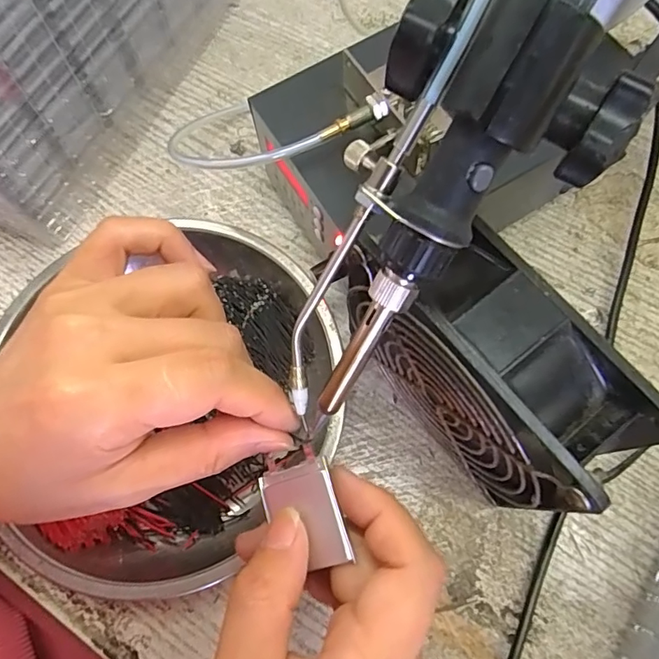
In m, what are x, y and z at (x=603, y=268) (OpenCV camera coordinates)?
(0.162, -0.036, 0.299)

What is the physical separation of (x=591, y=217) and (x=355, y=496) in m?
0.244

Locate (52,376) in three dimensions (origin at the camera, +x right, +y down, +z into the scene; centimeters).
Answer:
(-7.7, 1.3, 14.0)

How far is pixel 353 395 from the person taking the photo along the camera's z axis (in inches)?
11.19

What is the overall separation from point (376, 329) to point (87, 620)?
0.736 ft

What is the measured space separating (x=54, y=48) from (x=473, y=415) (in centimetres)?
28.6

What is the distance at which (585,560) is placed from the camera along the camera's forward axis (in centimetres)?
25.3

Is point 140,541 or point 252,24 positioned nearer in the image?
point 140,541

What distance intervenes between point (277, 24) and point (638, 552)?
40.5 cm

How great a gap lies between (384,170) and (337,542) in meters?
0.120

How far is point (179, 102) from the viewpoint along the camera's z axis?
354 millimetres

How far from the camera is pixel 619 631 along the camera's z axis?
0.242 m

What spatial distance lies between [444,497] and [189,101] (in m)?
0.308

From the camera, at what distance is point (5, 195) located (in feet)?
0.904

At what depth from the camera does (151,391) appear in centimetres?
14.4

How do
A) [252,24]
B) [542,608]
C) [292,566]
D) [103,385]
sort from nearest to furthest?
1. [103,385]
2. [292,566]
3. [542,608]
4. [252,24]

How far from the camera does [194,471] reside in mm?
169

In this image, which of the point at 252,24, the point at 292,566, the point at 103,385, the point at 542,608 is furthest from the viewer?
the point at 252,24

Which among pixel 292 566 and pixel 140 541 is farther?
pixel 140 541

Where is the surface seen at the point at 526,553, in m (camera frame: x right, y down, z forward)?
(0.100, 0.113, 0.255)

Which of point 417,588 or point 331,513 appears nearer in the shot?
point 417,588

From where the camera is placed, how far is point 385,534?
15.3 centimetres

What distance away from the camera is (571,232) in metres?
0.307
